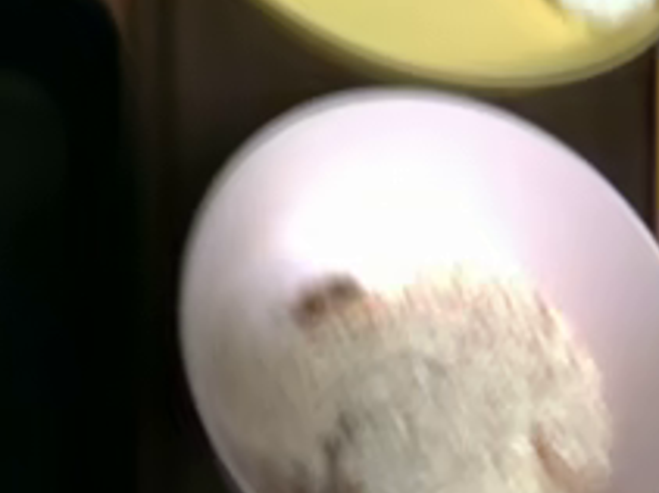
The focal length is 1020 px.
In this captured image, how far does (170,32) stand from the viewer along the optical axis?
0.968 feet

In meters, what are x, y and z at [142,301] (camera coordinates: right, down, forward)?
(-0.042, 0.012, 0.221)

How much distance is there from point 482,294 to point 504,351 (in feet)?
0.057

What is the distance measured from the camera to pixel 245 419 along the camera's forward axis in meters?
0.246

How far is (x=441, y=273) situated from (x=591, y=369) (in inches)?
1.72

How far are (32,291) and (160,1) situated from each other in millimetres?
101

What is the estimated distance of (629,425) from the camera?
0.244 m

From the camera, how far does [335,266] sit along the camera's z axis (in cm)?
27.0

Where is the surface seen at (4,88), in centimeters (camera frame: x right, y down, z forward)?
(-9.1, -4.4, 27.2)

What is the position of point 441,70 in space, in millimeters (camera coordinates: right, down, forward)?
(32, -53, 309)

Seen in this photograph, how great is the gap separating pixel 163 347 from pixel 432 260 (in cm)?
7.4

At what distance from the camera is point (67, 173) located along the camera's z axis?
26.8cm

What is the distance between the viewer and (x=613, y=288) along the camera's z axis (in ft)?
0.843

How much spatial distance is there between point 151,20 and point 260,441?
13.0 centimetres

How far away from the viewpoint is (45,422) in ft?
0.785

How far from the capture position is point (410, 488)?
243mm

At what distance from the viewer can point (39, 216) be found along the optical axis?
10.24 inches

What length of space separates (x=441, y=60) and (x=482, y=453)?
0.412 ft
